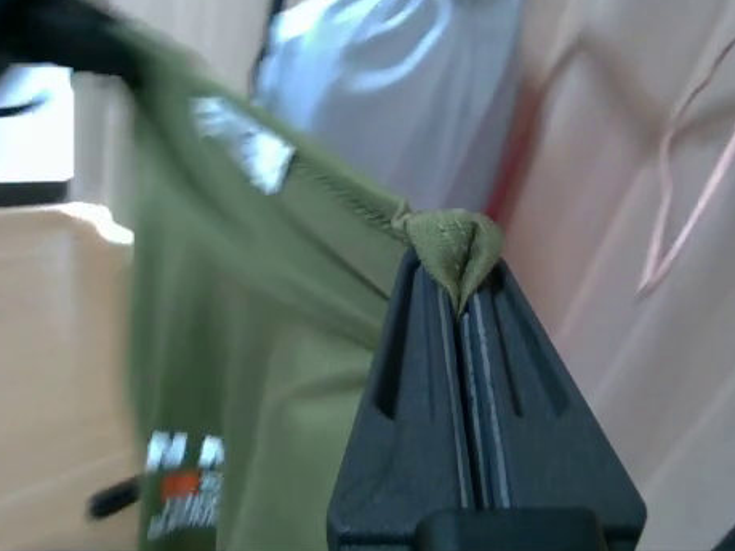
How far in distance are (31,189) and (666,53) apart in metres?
1.799

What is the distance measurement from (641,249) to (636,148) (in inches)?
4.39

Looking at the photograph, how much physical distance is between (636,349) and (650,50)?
1.080 feet

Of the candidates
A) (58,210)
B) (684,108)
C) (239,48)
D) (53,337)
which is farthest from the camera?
(58,210)

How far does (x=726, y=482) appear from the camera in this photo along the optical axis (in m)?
0.539

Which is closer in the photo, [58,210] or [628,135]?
[628,135]

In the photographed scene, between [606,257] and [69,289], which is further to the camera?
[69,289]

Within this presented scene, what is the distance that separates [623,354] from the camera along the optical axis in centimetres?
59.3

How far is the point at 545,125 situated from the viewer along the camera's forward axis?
0.612 metres

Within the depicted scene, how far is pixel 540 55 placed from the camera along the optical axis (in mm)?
597

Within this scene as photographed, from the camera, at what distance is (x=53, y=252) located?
1532 mm

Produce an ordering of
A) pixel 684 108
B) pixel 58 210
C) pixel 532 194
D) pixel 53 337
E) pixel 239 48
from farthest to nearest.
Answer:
pixel 58 210
pixel 53 337
pixel 239 48
pixel 532 194
pixel 684 108

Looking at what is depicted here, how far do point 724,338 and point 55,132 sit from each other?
1.750 m

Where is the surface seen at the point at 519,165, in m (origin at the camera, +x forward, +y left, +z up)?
(0.647, -0.194, 0.139)

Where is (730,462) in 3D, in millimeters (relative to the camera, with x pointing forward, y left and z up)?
(533, -400, -206)

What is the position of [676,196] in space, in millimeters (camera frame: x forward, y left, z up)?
(524, -328, 84)

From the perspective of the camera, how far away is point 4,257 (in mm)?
1480

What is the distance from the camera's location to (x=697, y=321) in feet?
1.742

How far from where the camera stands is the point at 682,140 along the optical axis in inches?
20.08

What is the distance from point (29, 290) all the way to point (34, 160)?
493mm

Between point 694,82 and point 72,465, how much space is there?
1.170 m

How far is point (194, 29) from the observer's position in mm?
1017
